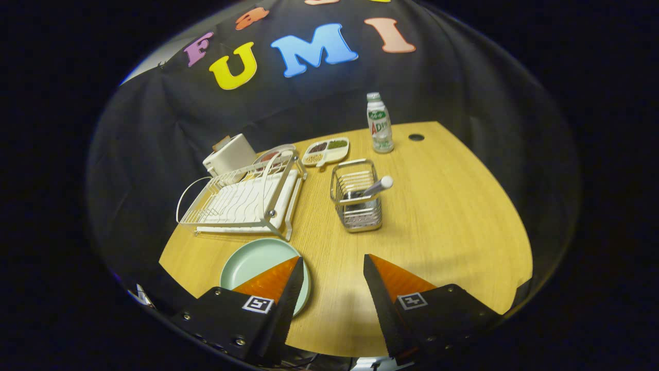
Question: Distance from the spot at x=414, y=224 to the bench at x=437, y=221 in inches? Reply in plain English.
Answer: The real-world distance between the bench at x=437, y=221 and the spot at x=414, y=224 is approximately 1.8 inches.

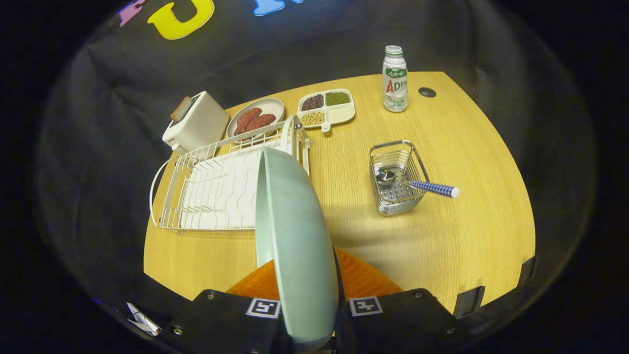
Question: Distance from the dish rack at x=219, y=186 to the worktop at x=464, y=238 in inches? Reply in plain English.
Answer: The real-world distance between the worktop at x=464, y=238 and the dish rack at x=219, y=186 is approximately 21.8 inches.

